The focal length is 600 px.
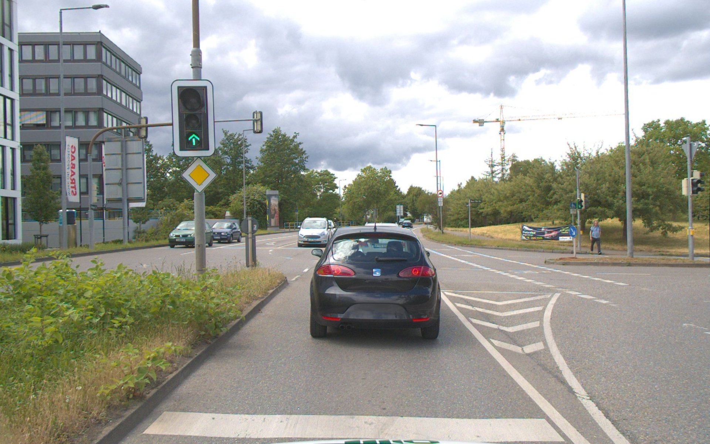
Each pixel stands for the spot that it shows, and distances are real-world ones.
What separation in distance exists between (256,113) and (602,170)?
22.1 m

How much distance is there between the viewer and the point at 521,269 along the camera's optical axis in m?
19.6

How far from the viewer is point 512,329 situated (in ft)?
28.7

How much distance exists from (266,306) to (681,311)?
7293 millimetres

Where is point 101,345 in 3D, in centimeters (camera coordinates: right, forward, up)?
(-241, 553, -112)

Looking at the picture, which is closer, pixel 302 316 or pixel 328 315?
pixel 328 315

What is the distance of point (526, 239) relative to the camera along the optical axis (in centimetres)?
4139

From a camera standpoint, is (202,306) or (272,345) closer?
(202,306)

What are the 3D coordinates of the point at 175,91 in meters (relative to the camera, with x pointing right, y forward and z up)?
(-2.90, 9.34, 1.90)

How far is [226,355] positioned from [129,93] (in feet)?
234

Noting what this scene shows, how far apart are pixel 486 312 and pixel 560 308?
1555 mm

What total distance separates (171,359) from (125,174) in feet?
97.6

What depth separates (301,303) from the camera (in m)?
11.2

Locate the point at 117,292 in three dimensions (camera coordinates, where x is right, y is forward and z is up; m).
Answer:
(-2.69, 6.60, -0.77)

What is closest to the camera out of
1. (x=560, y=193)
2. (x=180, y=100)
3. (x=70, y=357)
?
(x=70, y=357)

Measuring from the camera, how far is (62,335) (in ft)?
17.2

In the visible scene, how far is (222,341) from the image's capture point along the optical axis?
24.0 feet

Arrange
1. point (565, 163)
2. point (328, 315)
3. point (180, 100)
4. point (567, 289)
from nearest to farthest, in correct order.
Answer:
point (328, 315), point (180, 100), point (567, 289), point (565, 163)

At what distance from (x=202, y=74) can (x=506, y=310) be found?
652cm

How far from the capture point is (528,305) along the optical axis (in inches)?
447

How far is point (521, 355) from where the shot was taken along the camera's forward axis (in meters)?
7.04

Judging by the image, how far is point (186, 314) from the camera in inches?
283

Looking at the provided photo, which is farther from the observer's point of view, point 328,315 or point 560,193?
point 560,193
